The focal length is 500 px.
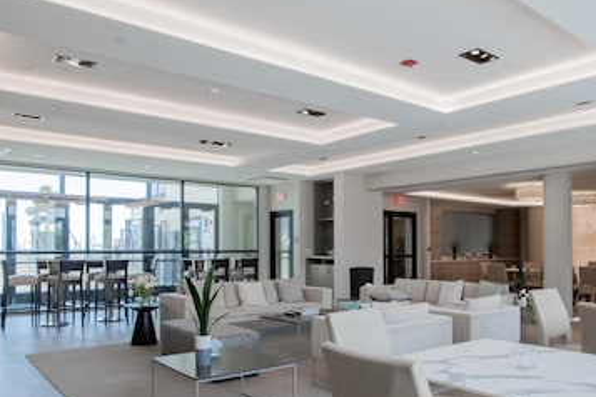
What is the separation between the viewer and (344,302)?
6.79m

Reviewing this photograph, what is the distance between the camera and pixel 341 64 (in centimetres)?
492

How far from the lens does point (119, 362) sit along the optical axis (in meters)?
5.70

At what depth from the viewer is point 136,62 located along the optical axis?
14.5 ft

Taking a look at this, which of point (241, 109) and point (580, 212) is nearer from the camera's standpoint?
point (241, 109)

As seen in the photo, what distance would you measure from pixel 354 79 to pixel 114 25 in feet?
7.62

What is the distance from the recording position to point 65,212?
1030 centimetres

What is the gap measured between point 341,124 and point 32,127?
14.4 feet

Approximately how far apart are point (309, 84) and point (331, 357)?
3.56 m

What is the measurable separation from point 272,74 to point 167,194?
7475 mm

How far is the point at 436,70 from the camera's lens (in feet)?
16.5

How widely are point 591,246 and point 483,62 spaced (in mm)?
10331

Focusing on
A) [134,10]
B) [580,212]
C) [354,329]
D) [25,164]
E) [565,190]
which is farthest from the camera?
[580,212]

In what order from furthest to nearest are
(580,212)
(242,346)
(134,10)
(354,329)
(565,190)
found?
(580,212), (565,190), (242,346), (134,10), (354,329)

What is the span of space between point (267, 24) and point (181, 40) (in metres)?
0.68

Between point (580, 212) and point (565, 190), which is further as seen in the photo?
point (580, 212)

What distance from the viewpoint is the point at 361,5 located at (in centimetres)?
376

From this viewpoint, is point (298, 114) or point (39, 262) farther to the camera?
point (39, 262)

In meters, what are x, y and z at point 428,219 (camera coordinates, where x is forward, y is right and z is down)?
(13.12, 3.48, 0.57)

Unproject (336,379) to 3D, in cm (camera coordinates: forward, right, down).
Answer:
(180, 14, 67)

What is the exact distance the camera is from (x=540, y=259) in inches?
587

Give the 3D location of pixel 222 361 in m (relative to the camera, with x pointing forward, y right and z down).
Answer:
(4.04, -0.60, 1.33)

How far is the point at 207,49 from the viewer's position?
4.18 m
